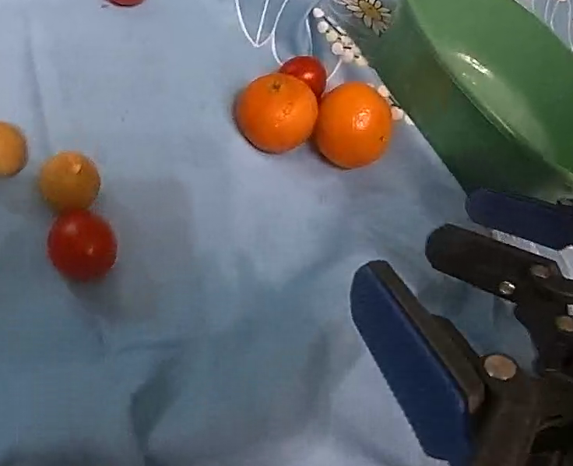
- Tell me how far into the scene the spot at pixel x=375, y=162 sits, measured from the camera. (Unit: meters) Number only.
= 0.271
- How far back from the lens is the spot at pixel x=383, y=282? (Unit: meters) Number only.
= 0.109
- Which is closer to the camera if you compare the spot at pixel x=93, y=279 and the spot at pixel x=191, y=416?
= spot at pixel x=191, y=416
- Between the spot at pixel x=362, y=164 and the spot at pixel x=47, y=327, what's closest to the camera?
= spot at pixel x=47, y=327
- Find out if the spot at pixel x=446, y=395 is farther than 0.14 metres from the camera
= No
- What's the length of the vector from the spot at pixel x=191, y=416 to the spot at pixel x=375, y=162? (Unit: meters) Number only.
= 0.177
